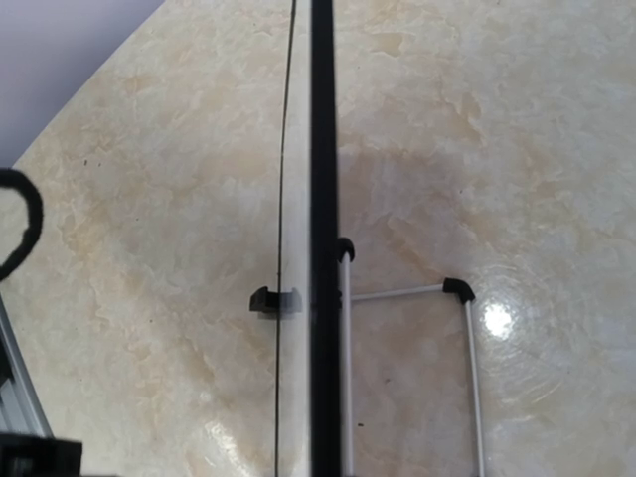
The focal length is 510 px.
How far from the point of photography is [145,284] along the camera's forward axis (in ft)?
1.572

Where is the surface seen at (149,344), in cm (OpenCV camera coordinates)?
(-15.2, 9.8, 45.4)

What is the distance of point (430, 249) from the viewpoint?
1.257 ft

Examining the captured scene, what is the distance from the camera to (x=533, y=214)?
1.185ft

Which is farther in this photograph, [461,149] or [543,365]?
[461,149]

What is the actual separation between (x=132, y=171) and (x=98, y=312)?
160mm

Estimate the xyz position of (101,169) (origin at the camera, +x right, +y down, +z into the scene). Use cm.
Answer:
(-24.8, -8.1, 56.6)

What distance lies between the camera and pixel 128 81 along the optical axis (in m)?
0.606

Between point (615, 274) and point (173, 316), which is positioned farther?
point (173, 316)

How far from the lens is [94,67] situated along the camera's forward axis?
2.192 ft

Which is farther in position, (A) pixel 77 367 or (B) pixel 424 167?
(A) pixel 77 367

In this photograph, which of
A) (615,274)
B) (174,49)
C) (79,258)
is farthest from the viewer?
(174,49)

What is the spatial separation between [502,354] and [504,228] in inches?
3.71

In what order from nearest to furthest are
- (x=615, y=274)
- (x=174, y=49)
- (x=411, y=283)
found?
1. (x=615, y=274)
2. (x=411, y=283)
3. (x=174, y=49)

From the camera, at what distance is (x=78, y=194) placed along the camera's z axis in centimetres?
56.9

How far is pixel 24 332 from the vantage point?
0.529m

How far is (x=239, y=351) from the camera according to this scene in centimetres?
41.6

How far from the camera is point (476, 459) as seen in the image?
31.9cm

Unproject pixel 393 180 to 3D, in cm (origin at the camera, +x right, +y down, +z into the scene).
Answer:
(6.6, -4.8, 41.6)

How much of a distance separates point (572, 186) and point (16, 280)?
0.602 meters

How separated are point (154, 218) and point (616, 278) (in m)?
0.419

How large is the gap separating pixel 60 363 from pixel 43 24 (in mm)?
428

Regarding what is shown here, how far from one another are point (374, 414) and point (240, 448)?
113 millimetres
